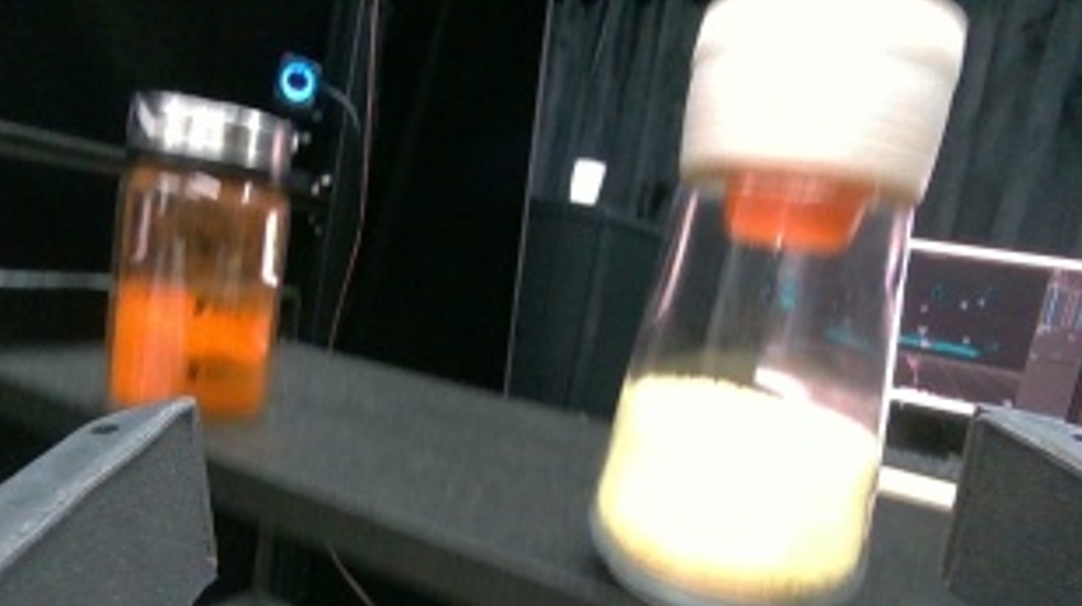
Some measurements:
To grasp the metal lid at 208,131, what opening width is needed in inches?
Answer:
0.7
closer one? the metal lid at 208,131 / the white cap at 824,85
Answer:
white cap
